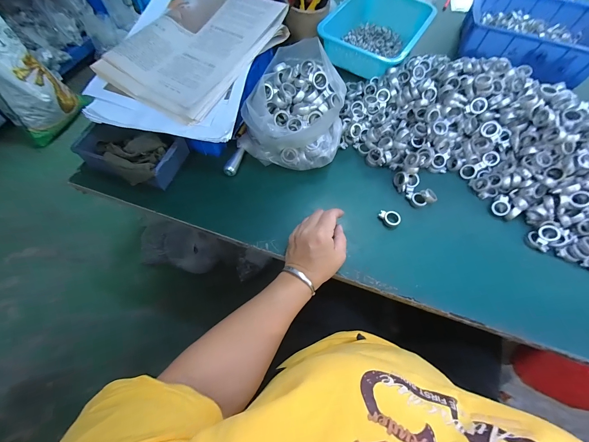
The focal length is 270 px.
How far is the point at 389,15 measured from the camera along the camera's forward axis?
0.666m

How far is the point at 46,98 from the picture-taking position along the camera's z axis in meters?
1.151

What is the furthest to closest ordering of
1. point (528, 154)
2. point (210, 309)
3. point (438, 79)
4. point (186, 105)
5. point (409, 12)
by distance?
point (210, 309)
point (409, 12)
point (438, 79)
point (528, 154)
point (186, 105)

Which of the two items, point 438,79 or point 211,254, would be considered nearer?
point 438,79

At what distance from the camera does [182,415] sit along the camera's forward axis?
0.192 meters

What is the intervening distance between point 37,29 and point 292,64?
1.643 metres

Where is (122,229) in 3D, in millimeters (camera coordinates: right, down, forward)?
(-836, 39, 1298)

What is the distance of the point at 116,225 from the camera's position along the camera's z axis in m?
1.298

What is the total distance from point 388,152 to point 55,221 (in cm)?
142.2

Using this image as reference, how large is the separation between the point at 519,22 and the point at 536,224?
21.41 inches

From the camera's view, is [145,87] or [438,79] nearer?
[145,87]

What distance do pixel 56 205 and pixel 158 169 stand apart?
117.3cm

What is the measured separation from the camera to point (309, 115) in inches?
15.75

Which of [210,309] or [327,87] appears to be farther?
[210,309]

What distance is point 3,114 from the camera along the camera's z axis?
3.847 feet

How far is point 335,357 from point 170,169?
1.242ft

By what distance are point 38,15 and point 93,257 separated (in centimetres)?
123.2

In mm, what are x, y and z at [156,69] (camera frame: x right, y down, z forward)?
(-219, -239, 422)

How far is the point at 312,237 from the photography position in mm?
355

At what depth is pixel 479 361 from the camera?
0.417 metres

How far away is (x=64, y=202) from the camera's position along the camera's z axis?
121.7 centimetres

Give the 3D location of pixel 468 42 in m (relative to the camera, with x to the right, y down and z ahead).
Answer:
(0.399, -0.408, 0.612)

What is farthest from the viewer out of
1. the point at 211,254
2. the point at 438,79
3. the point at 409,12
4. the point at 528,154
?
the point at 211,254
